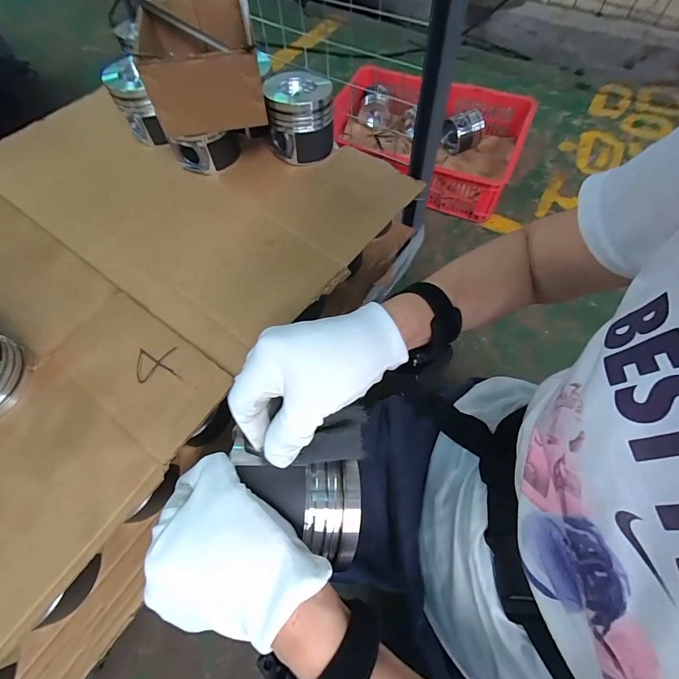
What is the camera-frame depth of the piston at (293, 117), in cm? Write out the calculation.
Edge pixels: (298, 69), (298, 164)
True size across the line of sight ≈ 15.8 cm
Size in the image = 164 - 69 = 95 px
Focal length ≈ 350 px
Distance from the camera = focal length · true size / size in the image = 350 · 15.8 / 95 = 58.2 cm
